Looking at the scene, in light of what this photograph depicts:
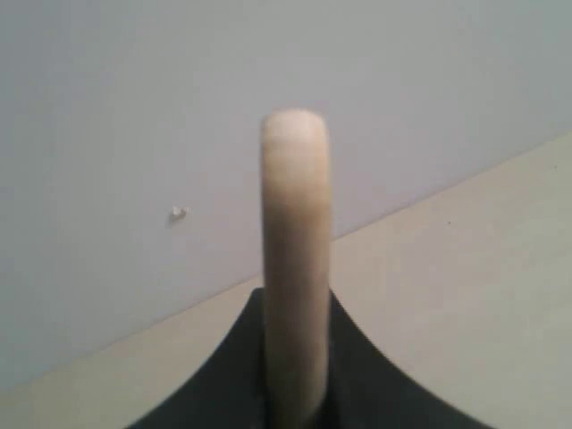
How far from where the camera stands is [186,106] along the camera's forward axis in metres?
0.47

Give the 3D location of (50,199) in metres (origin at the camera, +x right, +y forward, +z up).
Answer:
(-0.273, 0.518, -0.002)

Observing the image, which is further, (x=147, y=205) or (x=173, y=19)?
(x=147, y=205)

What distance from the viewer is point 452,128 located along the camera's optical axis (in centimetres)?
47.6

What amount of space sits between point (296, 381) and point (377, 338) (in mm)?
331

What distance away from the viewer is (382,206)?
0.53m

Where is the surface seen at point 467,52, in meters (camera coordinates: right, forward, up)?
(0.180, 0.438, 0.143)

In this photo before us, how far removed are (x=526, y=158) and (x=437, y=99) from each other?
119 millimetres

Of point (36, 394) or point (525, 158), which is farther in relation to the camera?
point (36, 394)

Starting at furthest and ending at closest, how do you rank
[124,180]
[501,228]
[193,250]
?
1. [193,250]
2. [124,180]
3. [501,228]

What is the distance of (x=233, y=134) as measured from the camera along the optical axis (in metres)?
0.48

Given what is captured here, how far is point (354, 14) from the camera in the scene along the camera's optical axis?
16.60 inches

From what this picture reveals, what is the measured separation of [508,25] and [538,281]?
24.4 cm

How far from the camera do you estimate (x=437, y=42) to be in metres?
0.43

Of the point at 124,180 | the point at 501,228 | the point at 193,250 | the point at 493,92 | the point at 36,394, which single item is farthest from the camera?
the point at 36,394

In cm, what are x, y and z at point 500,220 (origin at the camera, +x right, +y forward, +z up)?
(20.5, 42.1, -2.1)

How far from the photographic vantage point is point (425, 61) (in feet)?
1.45

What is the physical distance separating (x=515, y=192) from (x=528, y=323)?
0.16 metres

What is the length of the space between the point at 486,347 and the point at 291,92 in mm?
292

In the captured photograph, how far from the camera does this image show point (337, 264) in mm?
501

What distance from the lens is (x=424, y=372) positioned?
33.5 cm

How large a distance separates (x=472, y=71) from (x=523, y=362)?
28.0 centimetres

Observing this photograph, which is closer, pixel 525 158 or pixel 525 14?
pixel 525 14
